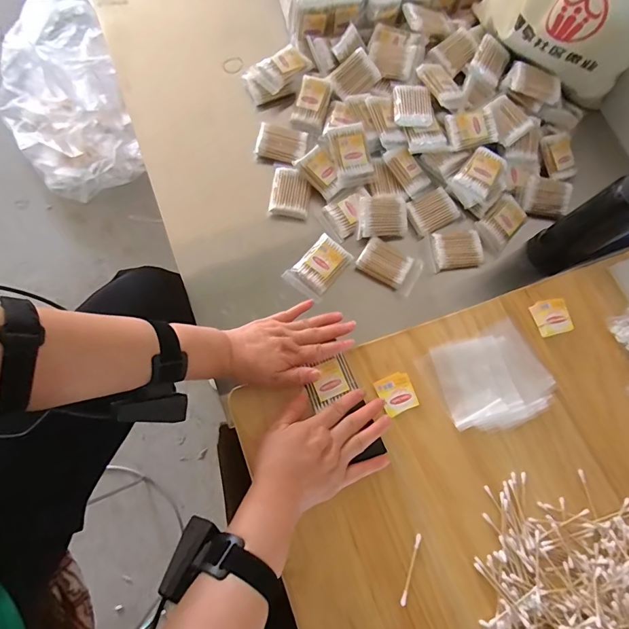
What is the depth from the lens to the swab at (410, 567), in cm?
45.3
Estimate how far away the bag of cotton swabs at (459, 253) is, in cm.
62.1
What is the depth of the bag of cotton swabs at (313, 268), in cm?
59.9
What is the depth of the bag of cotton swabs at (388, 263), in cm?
60.5
